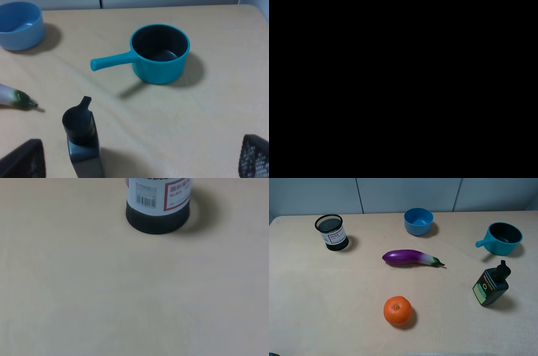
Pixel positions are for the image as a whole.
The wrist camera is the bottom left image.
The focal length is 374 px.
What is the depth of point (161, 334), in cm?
39.1
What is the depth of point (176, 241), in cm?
45.5
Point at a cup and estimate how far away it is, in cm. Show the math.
Location: (158, 198)
Edge pixels: (126, 202), (188, 202)
Span in pixels = 188 - 126 = 62 px
Physical span ≈ 7.4 cm
Depth = focal length × physical span / span in pixels = 374 × 7.4 / 62 = 44.6 cm
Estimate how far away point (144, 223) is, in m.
0.46
